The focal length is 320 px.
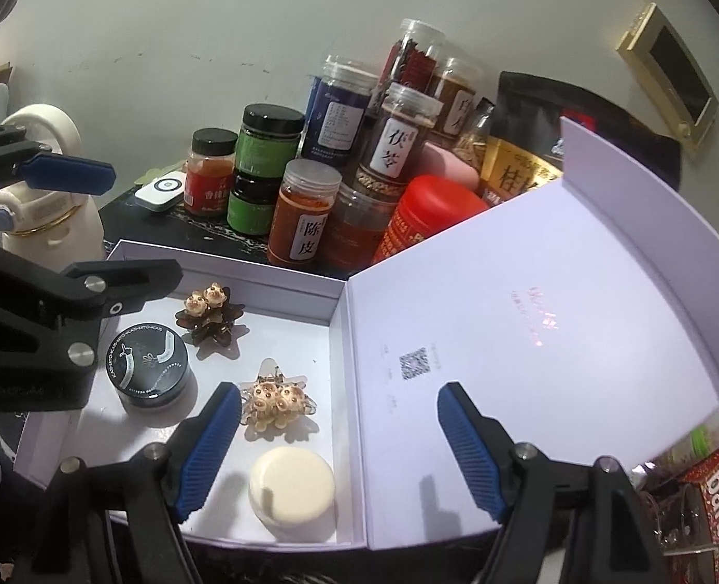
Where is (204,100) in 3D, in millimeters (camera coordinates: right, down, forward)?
(-247, -317, 408)

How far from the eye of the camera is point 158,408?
187mm

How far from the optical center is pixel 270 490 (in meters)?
0.152

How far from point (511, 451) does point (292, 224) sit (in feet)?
0.967

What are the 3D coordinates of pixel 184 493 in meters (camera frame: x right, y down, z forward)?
(-0.042, 0.049, 0.057)

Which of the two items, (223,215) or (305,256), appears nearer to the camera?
(305,256)

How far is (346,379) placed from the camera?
23.8 centimetres

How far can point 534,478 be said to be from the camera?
0.062 metres

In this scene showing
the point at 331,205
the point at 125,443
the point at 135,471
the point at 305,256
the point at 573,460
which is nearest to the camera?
the point at 135,471

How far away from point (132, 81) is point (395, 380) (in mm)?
664

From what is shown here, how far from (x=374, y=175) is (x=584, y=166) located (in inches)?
8.39

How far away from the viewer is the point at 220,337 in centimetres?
25.5

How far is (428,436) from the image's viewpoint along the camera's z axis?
0.166m

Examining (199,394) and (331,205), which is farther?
(331,205)

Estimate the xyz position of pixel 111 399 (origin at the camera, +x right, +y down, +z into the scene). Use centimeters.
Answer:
(-19.4, 8.4, 18.4)

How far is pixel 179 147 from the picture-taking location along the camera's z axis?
461 mm

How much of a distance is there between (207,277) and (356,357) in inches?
6.20

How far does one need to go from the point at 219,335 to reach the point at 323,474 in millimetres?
150

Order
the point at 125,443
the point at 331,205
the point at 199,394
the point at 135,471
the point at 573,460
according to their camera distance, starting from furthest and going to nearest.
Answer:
the point at 331,205 > the point at 199,394 > the point at 125,443 > the point at 573,460 > the point at 135,471

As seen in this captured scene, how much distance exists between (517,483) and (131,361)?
23.9cm

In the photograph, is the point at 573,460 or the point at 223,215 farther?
the point at 223,215

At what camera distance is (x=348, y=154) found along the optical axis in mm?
339

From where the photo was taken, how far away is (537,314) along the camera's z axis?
175 mm
